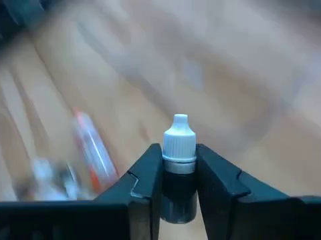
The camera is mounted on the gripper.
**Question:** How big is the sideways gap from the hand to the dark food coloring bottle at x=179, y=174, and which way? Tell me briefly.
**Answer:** Probably 3 millimetres to the left.

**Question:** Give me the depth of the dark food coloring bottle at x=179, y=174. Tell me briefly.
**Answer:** 90 millimetres or so.

